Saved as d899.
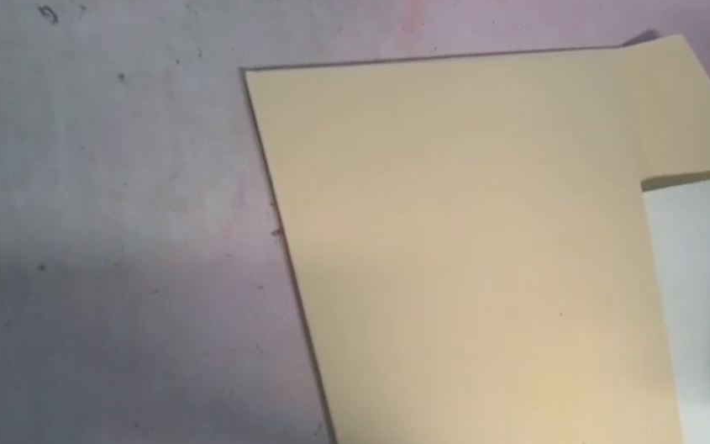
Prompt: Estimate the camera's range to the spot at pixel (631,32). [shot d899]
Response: around 17.6 centimeters

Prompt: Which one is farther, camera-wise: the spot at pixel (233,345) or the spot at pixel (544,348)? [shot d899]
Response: the spot at pixel (544,348)

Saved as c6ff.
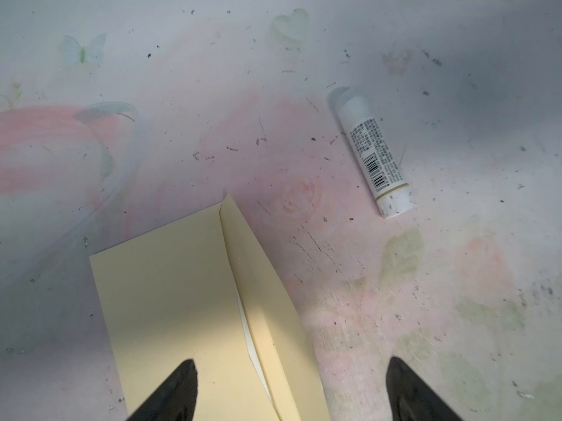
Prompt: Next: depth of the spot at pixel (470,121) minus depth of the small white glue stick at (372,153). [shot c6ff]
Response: around 2.8 centimeters

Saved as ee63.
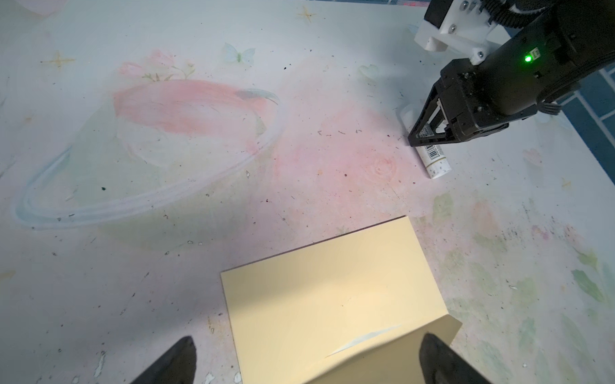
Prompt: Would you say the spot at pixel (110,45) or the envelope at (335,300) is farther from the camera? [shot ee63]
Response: the spot at pixel (110,45)

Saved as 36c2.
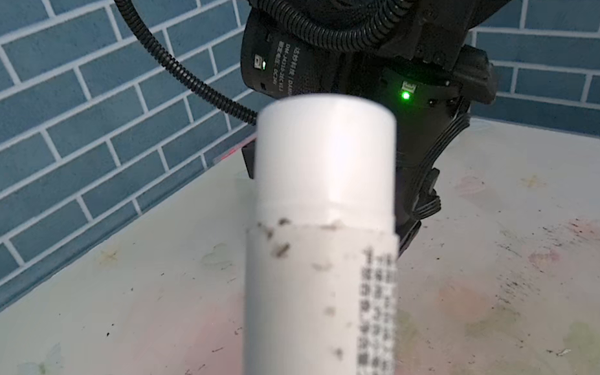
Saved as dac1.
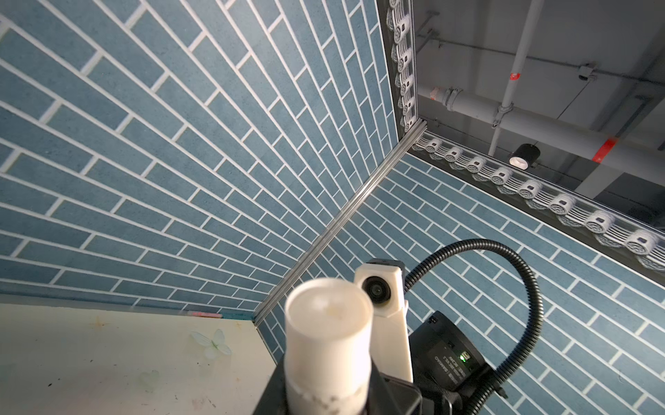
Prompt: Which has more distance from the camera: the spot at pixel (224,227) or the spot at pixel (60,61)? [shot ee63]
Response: the spot at pixel (60,61)

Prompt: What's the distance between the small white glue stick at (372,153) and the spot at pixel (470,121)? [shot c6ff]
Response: around 10.5 centimeters

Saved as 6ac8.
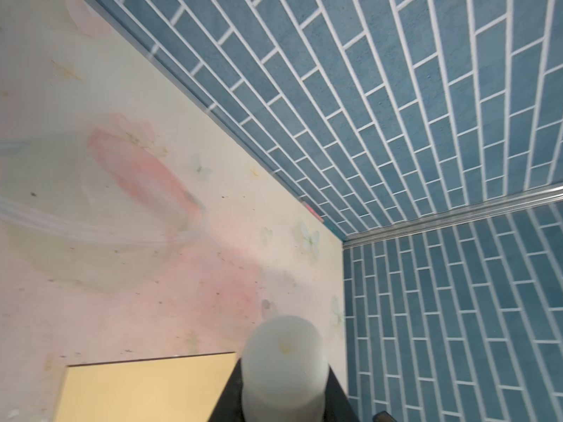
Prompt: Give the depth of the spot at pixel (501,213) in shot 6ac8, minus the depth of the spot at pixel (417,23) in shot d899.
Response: 50.2 centimeters

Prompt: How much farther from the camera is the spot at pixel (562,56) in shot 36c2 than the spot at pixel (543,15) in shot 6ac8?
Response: 25.3 centimeters

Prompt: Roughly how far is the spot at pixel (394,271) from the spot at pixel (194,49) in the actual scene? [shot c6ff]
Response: around 25.5 centimeters

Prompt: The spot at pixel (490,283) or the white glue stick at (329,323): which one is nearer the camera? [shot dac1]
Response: the white glue stick at (329,323)

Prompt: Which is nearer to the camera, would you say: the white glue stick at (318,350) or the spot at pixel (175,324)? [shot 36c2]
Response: the white glue stick at (318,350)

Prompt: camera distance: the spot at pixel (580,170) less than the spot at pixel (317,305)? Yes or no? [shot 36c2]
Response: no

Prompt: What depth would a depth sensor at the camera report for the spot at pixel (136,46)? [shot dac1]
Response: around 32.7 centimeters

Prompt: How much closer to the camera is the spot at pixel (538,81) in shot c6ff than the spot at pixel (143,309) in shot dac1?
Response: 33.4 centimeters

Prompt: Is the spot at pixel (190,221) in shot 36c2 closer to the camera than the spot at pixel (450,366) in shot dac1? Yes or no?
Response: no

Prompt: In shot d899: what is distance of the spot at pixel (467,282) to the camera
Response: around 13.4 centimeters

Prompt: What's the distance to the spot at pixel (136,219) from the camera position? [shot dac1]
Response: around 44.9 centimeters

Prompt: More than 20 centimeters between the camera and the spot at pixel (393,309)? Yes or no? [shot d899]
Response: no

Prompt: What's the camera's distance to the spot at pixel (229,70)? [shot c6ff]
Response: around 23.2 centimeters

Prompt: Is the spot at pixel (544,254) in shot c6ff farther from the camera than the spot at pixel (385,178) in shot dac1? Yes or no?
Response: no

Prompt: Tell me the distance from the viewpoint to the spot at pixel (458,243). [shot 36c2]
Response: around 43.7 centimeters

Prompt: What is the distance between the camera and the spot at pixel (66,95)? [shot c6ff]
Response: around 23.4 centimeters

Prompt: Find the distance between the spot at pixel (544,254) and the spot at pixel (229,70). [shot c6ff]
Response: around 29.9 centimeters

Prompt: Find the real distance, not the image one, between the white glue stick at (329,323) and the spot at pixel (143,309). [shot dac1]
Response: around 67.0 centimeters

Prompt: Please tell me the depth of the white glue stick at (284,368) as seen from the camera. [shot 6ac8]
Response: around 5.6 centimeters

